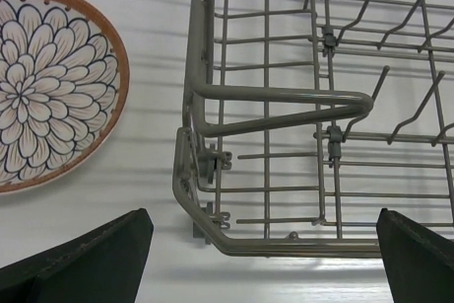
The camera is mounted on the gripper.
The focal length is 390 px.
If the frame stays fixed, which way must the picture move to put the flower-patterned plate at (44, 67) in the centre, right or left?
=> Right
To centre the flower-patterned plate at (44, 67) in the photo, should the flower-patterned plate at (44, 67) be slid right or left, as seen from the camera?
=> Right
